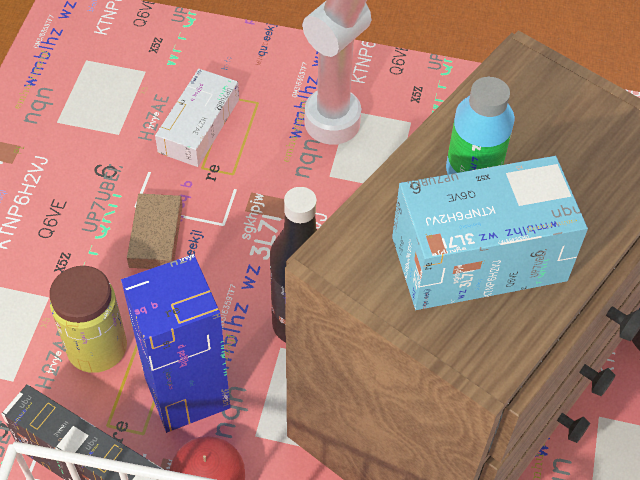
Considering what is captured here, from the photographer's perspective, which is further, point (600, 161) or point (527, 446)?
point (527, 446)

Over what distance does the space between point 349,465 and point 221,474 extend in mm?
126

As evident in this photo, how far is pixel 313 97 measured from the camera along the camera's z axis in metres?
1.372

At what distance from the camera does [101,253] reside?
4.207 feet

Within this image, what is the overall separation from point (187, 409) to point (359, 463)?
188 millimetres

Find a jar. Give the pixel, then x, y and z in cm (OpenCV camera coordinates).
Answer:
(88,318), at (-22.8, 7.7, 110.4)

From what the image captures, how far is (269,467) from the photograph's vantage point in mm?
1143

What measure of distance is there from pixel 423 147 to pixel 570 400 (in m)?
0.327

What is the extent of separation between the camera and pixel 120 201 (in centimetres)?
132.3

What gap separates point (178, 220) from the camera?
1.293m

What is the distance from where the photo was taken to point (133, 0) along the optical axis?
1.507 meters

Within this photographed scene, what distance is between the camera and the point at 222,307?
124.6cm

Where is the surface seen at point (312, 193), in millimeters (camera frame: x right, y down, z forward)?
(-7, -44, 1050)

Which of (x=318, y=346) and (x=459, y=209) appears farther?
(x=318, y=346)

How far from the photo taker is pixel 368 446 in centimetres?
103.0

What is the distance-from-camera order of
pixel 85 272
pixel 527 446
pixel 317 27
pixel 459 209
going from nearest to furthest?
pixel 459 209, pixel 527 446, pixel 85 272, pixel 317 27

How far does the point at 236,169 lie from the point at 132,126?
0.480ft

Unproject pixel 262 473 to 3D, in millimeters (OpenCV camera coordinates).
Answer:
(-58, 237, 1139)
